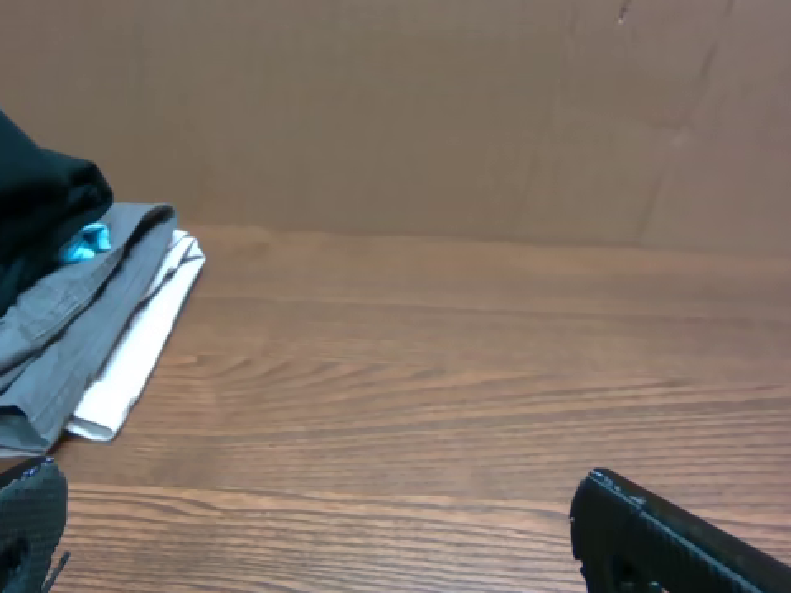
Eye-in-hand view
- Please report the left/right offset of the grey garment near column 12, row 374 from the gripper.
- Left: 17.3 cm
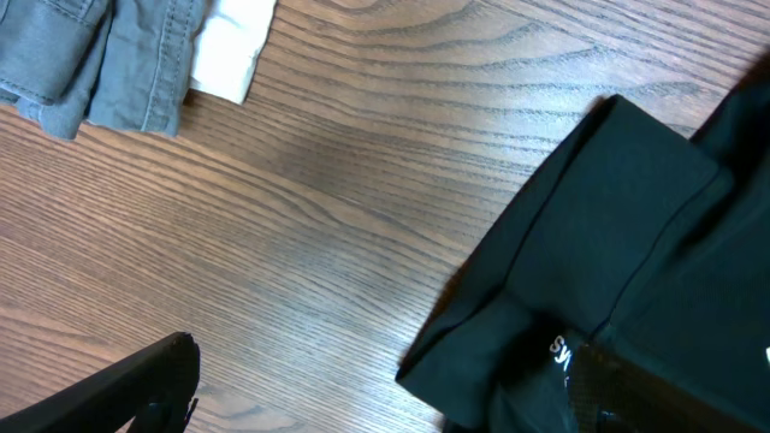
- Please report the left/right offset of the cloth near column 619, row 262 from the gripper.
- Right: 12.5 cm
